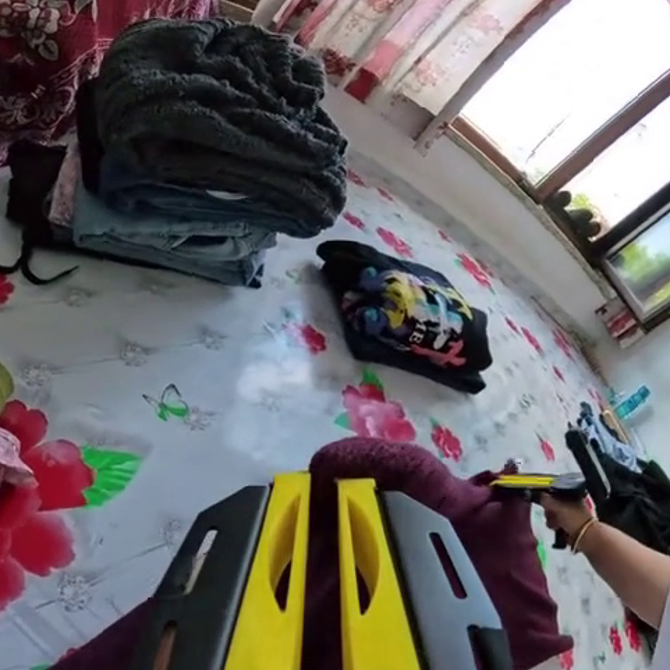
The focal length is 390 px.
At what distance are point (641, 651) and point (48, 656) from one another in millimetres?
1323

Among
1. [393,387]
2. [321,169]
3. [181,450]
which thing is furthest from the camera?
[393,387]

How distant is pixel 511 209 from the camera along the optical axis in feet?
5.657

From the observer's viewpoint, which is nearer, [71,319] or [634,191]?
[71,319]

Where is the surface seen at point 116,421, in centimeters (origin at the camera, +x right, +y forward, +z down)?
(-22.8, 36.7, 7.6)

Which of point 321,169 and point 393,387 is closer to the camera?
point 321,169

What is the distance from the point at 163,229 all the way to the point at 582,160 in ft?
6.946

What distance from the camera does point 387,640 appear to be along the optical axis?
0.057 m

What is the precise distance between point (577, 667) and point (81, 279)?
1049mm

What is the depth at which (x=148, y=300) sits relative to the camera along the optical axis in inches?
20.23

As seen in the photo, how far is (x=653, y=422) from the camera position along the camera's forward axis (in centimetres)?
170.0

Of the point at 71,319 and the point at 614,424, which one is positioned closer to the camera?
the point at 71,319

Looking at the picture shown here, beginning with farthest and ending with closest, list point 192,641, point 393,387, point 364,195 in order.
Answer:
1. point 364,195
2. point 393,387
3. point 192,641

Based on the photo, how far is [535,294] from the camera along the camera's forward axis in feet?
6.523

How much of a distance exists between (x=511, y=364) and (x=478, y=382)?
38.8 centimetres

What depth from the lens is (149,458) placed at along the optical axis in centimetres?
35.9

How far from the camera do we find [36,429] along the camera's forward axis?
0.313 metres

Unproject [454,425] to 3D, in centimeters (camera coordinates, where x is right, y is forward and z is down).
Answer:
(23.2, 72.7, 16.5)

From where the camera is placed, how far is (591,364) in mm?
2052

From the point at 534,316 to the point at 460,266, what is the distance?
55.2 centimetres

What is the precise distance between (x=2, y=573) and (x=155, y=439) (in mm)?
203

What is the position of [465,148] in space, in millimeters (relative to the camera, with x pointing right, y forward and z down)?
(522, 1562, -804)

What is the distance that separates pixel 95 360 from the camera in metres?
0.405
